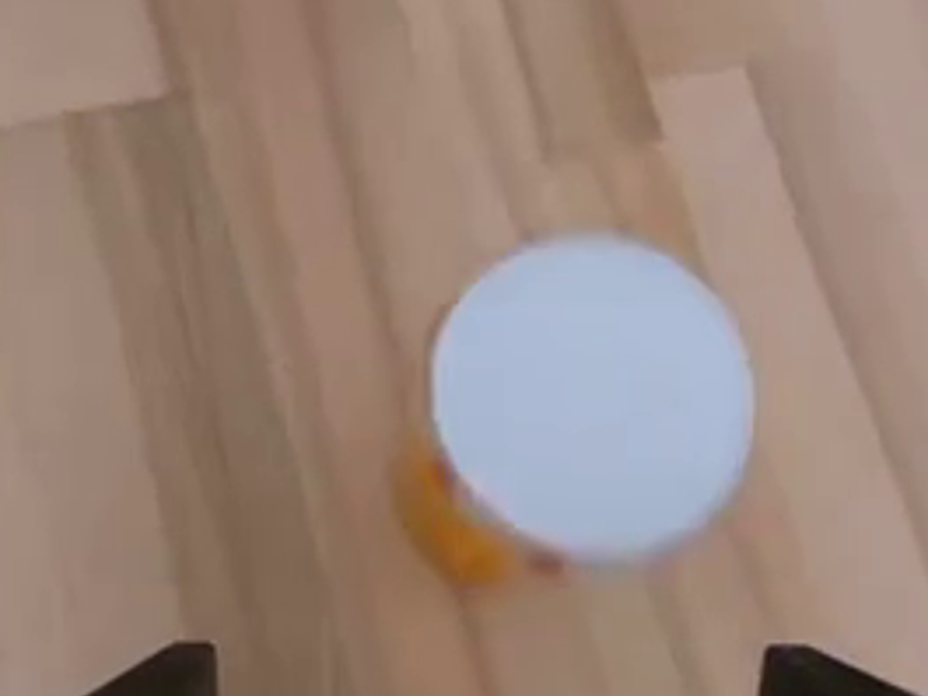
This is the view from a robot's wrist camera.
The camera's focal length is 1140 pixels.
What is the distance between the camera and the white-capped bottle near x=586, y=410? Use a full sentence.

The distance from the camera to the white-capped bottle near x=586, y=410 is 15.3 cm.

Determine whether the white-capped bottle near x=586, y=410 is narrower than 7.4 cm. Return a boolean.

true

